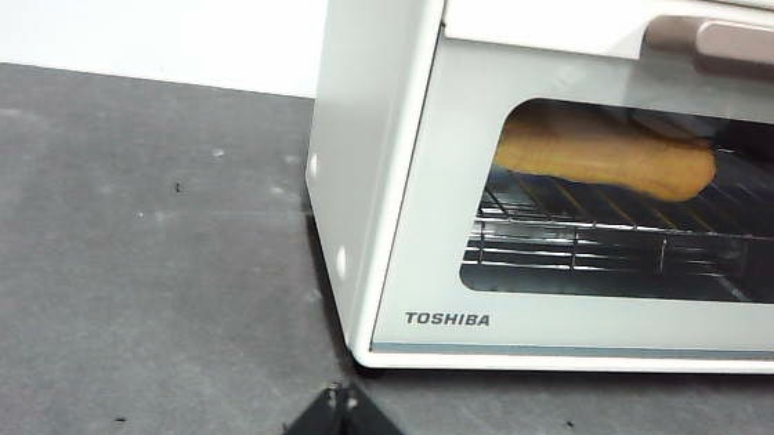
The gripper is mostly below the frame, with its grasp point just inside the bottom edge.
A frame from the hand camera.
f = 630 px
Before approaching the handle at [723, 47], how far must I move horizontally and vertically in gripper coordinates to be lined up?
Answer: 122 mm right; 69 mm up.
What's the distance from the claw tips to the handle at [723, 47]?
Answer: 180 mm.
